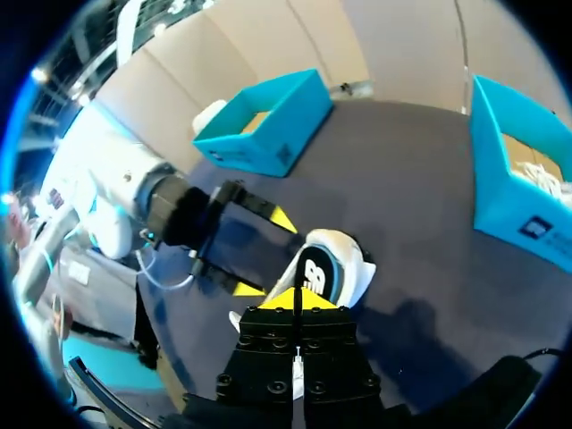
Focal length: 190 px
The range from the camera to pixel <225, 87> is 157.1 cm.
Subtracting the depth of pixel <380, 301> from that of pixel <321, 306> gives -14.6 cm.
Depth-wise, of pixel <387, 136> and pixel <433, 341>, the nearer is pixel <433, 341>.
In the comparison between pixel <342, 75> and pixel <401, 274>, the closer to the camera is pixel <401, 274>.
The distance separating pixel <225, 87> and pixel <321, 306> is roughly 225.5 cm.
